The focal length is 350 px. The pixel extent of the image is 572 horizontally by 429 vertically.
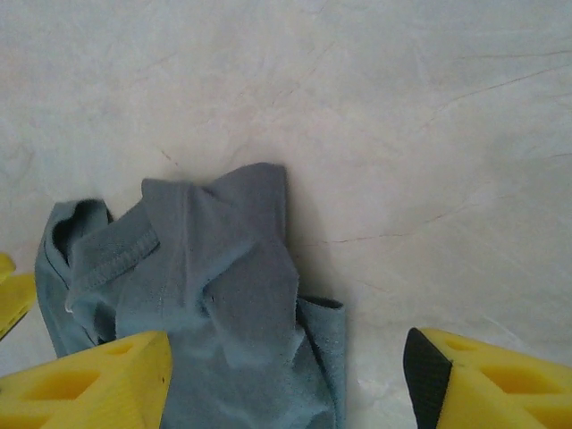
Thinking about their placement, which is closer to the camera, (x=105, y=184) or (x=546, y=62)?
(x=546, y=62)

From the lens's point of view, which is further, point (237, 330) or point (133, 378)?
point (237, 330)

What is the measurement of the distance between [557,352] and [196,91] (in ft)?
0.677

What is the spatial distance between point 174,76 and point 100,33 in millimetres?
84

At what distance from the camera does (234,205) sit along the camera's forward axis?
0.171m

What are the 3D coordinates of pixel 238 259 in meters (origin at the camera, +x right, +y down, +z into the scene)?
(-0.021, 0.021, 0.166)

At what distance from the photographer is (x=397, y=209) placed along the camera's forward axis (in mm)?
149

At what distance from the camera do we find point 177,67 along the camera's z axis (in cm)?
20.8

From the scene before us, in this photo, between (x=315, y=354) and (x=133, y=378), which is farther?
(x=315, y=354)

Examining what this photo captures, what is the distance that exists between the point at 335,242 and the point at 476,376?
4.04 inches

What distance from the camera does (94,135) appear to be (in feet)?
0.869

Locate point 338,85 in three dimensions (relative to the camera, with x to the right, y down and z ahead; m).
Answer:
(0.025, -0.058, 0.155)

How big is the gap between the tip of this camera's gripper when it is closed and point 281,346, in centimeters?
7.0

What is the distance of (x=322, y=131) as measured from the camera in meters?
0.163

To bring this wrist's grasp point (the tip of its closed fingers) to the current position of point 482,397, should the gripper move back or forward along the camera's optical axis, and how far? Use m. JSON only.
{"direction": "back", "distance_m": 0.033}

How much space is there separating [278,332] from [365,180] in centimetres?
7.8

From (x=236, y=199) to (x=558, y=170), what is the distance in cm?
12.8

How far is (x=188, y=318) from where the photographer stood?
0.180m

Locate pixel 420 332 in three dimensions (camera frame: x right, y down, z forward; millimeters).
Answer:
(34, 28, 85)

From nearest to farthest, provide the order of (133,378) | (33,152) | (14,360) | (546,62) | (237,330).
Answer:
(133,378) → (546,62) → (237,330) → (33,152) → (14,360)

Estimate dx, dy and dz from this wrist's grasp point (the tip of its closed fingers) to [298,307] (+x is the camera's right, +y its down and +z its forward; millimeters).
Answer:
(7, 8, 72)

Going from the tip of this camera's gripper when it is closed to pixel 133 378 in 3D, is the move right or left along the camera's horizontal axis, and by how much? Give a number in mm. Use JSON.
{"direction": "left", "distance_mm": 33}

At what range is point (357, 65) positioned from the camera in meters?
0.149

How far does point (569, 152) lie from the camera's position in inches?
4.53

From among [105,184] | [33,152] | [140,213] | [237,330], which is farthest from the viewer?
[33,152]

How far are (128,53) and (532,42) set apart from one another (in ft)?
0.734

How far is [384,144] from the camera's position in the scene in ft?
0.485
